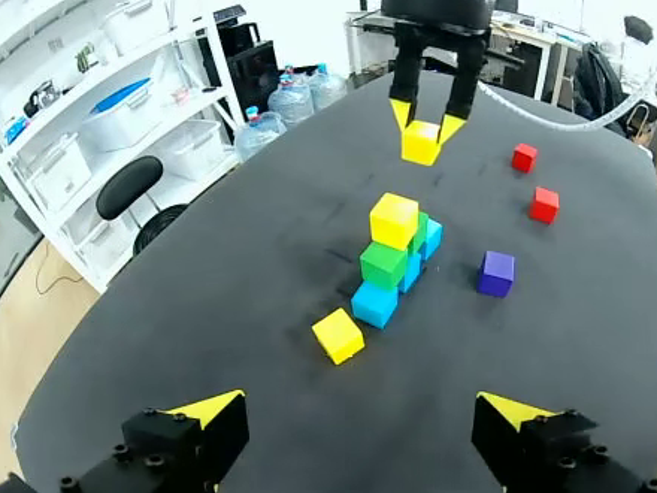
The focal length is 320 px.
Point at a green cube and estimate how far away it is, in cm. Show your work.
Pixel: (383, 263)
Endpoints: (375, 284), (388, 247)
Apparent size = √((388 - 375)² + (284 - 247)²) = 39 px
Actual size ≈ 3.2 cm
Depth = focal length · actual size / apparent size = 320 · 3.2 / 39 = 26.3 cm
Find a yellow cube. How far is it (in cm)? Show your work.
Pixel: (336, 333)
Endpoints: (327, 317), (352, 354)
Apparent size = √((352 - 327)² + (354 - 317)²) = 45 px
Actual size ≈ 3.7 cm
Depth = focal length · actual size / apparent size = 320 · 3.7 / 45 = 26.3 cm
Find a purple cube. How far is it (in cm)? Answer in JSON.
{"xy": [496, 275], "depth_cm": 26.9}
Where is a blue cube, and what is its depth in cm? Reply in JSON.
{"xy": [372, 304], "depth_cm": 26.4}
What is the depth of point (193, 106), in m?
1.189
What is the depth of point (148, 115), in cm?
102.0
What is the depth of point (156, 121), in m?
1.073
